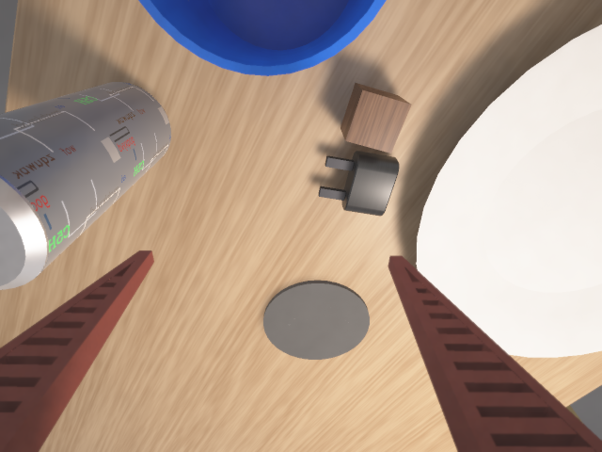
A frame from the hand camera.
**Tell me how the hand must move, in its own frame, to be at the can at pixel [71, 169].**
7.5 centimeters to the left; 2.2 centimeters up; 2.7 centimeters forward.

**Tell me how the hand must move, in its own frame, to be at the block at pixel [373, 118].**
5.2 centimeters to the right; 2.5 centimeters up; 10.2 centimeters forward.

**Tell me how the hand must move, in its own frame, to be at point [541, 326].**
22.0 centimeters to the right; 15.4 centimeters down; 12.2 centimeters forward.

**Tell me how the hand must move, in its own frame, to be at the coaster at pixel [316, 319].**
2.5 centimeters to the right; 15.6 centimeters down; 13.3 centimeters forward.

